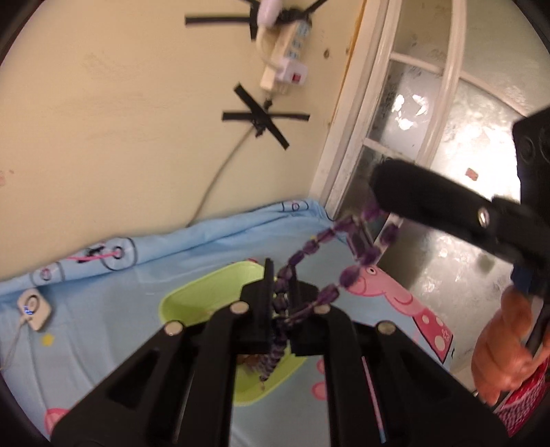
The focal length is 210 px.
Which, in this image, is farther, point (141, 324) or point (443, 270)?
point (443, 270)

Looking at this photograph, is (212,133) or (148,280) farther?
(212,133)

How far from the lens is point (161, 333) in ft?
0.200

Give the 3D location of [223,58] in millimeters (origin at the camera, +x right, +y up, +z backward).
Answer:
(-86, 257, -260)

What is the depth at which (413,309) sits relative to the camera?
14.31 inches

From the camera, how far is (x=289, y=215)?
1.749ft

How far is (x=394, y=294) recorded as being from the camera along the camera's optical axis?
393mm

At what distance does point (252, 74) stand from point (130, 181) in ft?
0.899

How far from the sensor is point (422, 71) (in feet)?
1.149

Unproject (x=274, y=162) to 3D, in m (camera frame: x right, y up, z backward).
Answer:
(-0.007, 0.131, -0.479)

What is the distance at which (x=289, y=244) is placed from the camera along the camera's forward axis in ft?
1.545

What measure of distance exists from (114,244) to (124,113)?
207 mm

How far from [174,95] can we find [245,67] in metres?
0.131

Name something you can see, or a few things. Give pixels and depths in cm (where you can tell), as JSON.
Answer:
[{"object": "taped power strip", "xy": [289, 51], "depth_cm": 28.0}, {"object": "blue cartoon-print sheet", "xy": [103, 326]}, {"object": "light green tray", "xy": [206, 288], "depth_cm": 28.3}]

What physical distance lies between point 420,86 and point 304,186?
0.452 metres

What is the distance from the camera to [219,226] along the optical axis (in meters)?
0.411

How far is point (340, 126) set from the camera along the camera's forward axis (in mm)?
525

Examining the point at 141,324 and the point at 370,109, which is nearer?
the point at 141,324
